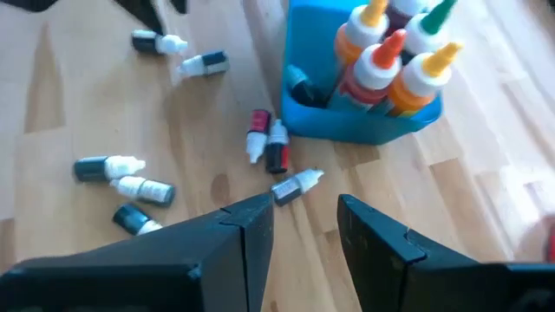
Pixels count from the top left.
Q1. Tell me how far into the scene the teal tub at x=348, y=126 sits, measured from the camera. Roughly is fine.
A1. about 230 millimetres

Q2. Which way is the teal tub at x=348, y=126, left or right of the gripper jaws?
A2. right

